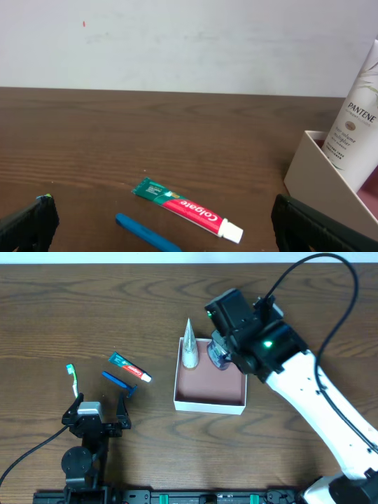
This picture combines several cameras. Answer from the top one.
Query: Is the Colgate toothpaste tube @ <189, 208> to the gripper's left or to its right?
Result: Right!
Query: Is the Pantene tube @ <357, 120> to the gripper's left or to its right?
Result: Right!
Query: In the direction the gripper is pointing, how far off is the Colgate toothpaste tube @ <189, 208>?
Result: Close to 13.2 cm.
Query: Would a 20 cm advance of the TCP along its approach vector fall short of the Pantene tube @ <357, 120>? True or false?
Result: false
